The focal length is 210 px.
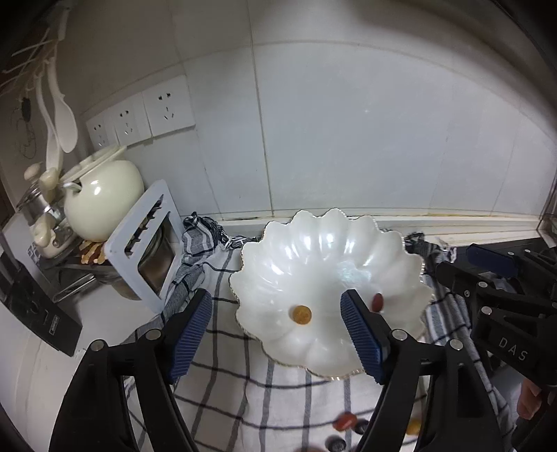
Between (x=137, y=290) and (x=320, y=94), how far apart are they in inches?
15.46

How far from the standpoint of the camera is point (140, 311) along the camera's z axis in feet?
1.069

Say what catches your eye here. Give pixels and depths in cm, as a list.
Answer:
- cream pot [104, 195]: 23.3 cm
- white scalloped bowl [313, 257]: 37.0 cm
- white rack [146, 243]: 28.4 cm
- checked cloth [244, 393]: 22.1 cm
- small orange-yellow fruit [301, 315]: 28.1 cm
- red date [377, 301]: 28.5 cm

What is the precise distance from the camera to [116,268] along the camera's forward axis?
0.727 ft

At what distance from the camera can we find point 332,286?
332 mm

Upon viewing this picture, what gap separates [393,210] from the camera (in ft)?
1.275

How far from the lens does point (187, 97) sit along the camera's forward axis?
0.262 meters

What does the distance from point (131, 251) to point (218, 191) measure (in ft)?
0.638

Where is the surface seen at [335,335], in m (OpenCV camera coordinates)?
(0.083, 0.139, 0.269)

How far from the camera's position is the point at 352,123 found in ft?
0.935

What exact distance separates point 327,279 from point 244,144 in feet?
0.854

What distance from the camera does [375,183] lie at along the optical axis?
13.86 inches

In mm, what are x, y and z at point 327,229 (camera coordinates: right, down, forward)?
(92, -12, 378)

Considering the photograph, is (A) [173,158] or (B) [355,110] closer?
(B) [355,110]

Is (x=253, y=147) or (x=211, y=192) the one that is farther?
(x=211, y=192)

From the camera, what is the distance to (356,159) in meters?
0.326

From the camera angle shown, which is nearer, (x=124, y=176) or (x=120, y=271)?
(x=120, y=271)

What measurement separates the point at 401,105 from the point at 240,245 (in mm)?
381
